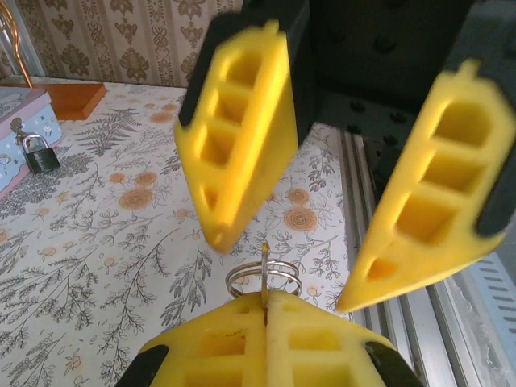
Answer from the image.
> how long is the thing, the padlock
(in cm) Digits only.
5.2
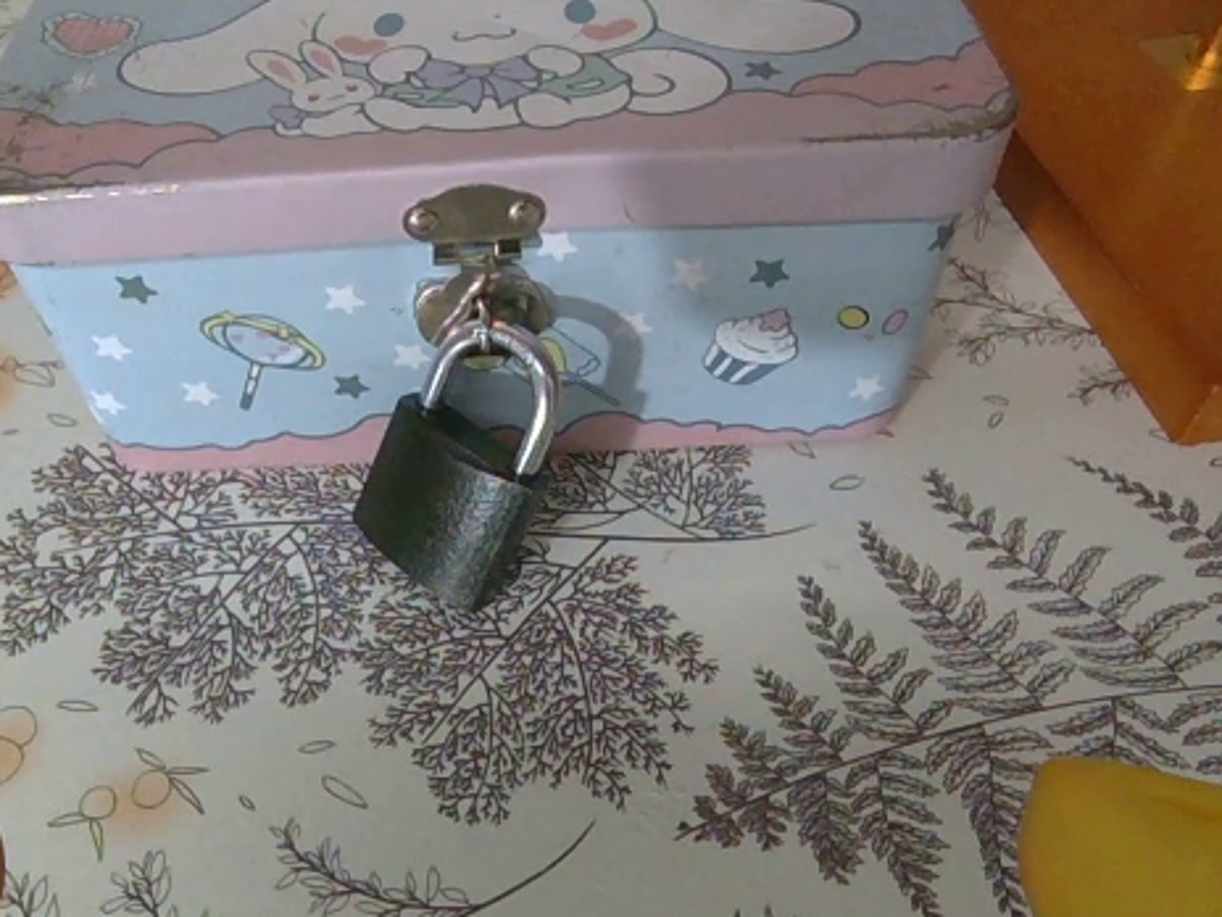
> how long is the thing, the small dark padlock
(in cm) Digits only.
4.9
